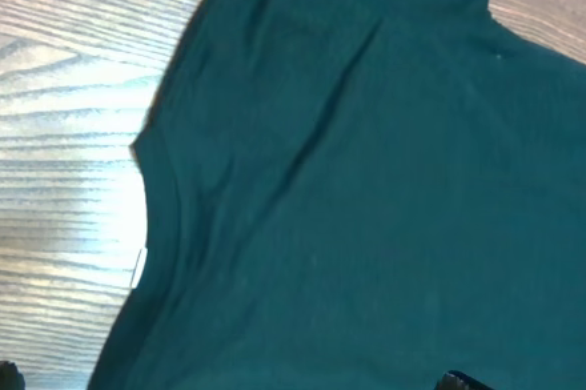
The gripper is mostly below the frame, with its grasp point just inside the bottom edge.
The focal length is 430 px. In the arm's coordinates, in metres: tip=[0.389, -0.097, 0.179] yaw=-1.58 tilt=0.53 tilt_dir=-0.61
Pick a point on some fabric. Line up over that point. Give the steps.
Fabric: pixel (398, 164)
Going straight down, the gripper lands at: (135, 280)
Error right in the image ≈ 0.194 m
Error up in the image ≈ 0.083 m
Image right, in the arm's axes = (cos(yaw), sin(yaw)) = (cos(-1.58), sin(-1.58)) = (-0.009, -1.000)
Image up, in the arm's axes = (-sin(yaw), cos(yaw)) = (1.000, -0.009)
Move = error right × image right + error up × image up = 0.194 × (-0.009, -1.000) + 0.083 × (1.000, -0.009) = (0.081, -0.195) m
Goal = tip + move = (0.389, -0.097) + (0.081, -0.195) = (0.470, -0.292) m
Length of the move = √(0.081² + (-0.195)²) = 0.211 m
Already lined up (within 0.02 m)? 0.211 ≥ 0.02, so no
